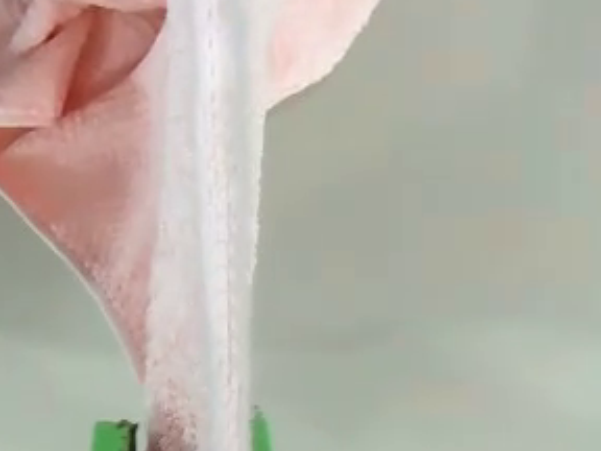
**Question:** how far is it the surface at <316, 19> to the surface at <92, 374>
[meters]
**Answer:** roughly 0.287 m

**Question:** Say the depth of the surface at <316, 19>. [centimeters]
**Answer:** Somewhere near 45.8 cm.

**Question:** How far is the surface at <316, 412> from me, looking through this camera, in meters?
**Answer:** Its depth is about 0.520 m.

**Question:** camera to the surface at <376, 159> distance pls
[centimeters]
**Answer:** 48.5 cm from the camera.

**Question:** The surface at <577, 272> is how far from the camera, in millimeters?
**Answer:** Close to 498 mm.

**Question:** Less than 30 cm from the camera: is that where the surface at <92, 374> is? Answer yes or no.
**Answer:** No.

